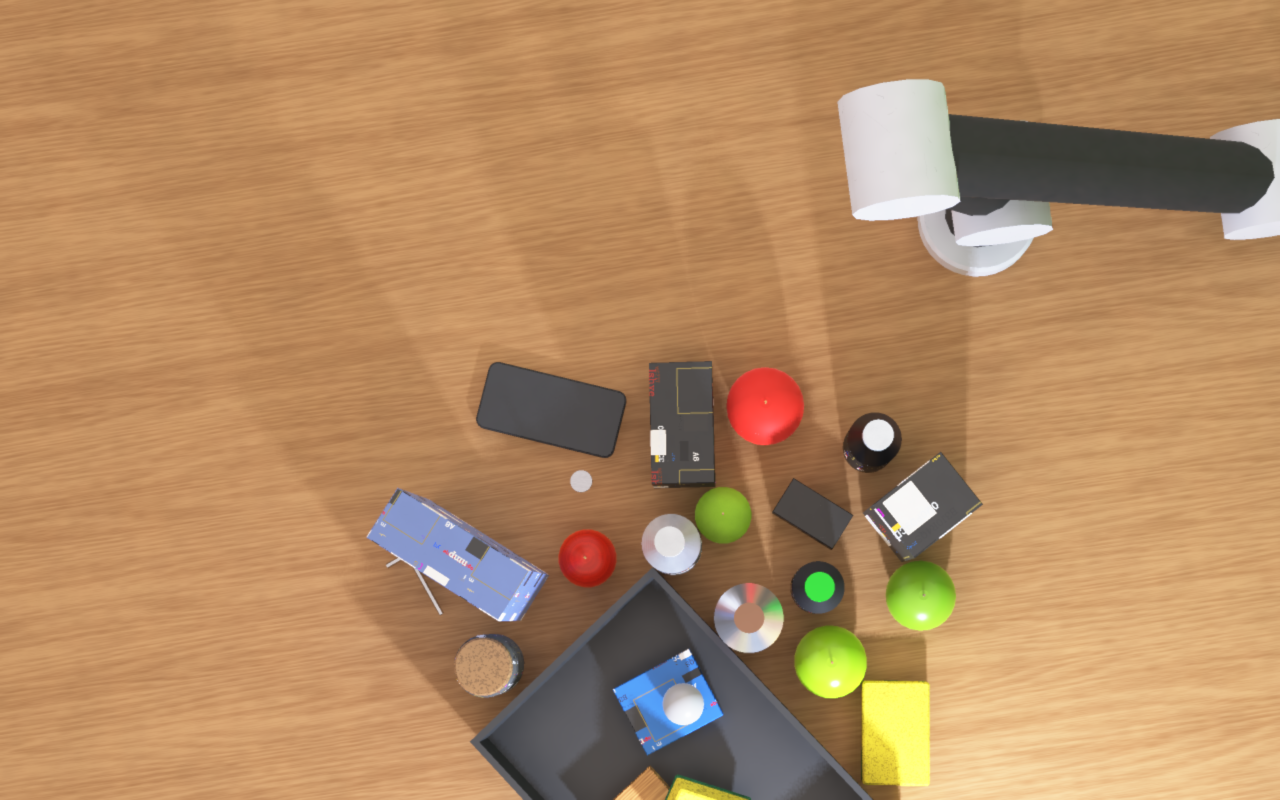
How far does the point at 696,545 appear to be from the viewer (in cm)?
206.6

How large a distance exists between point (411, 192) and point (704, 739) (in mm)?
674

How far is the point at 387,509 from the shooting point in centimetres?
199.5

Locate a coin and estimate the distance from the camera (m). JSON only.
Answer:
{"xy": [581, 481], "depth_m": 2.199}

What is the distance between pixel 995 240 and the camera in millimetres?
2048

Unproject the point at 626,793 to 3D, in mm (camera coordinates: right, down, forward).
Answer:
(-14, 411, 2133)

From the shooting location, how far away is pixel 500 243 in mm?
2233

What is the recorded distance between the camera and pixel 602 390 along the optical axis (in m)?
2.202

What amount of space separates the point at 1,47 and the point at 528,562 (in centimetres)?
82.9

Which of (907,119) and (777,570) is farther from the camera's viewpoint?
(777,570)

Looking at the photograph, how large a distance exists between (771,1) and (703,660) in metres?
0.724

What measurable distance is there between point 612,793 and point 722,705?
14.9 cm

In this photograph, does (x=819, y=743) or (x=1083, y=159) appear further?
(x=819, y=743)

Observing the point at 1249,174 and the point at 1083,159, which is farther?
the point at 1249,174

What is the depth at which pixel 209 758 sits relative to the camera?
7.180 ft

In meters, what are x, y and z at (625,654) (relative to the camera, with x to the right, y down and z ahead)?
(-0.015, 0.271, 2.177)

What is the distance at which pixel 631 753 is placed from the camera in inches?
85.26

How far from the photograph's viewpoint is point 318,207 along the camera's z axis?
2.246m
